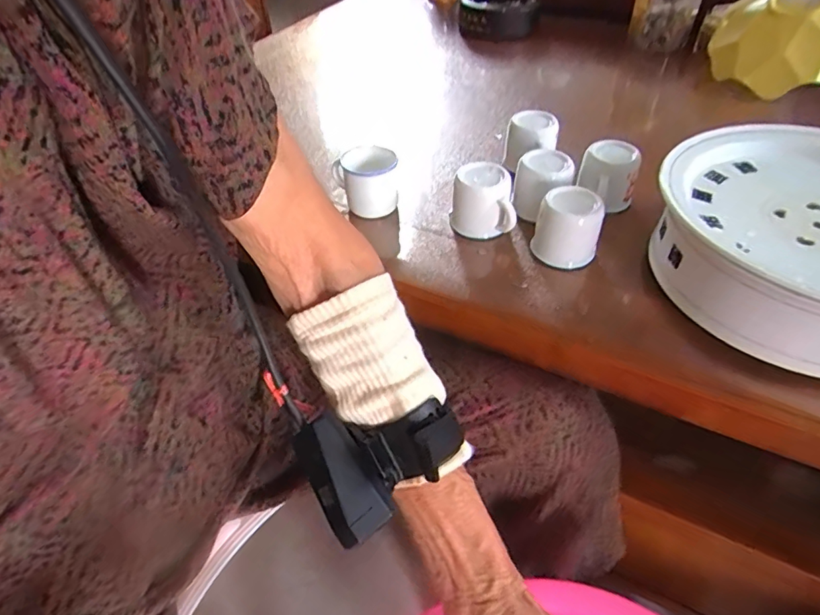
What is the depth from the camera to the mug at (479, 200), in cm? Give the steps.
Edges: (482, 161), (482, 240)
True size parallel to the image plane ~ 7.2 cm
Size in the image = 240 - 161 = 79 px
Focal length ~ 500 px
Depth = focal length * true size / size in the image = 500 * 7.2 / 79 = 45.6 cm
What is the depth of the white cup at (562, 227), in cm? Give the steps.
Edges: (578, 186), (556, 269)
True size parallel to the image plane ~ 7.3 cm
Size in the image = sqrt((578 - 556)**2 + (269 - 186)**2) = 86 px
Depth = focal length * true size / size in the image = 500 * 7.3 / 86 = 42.4 cm
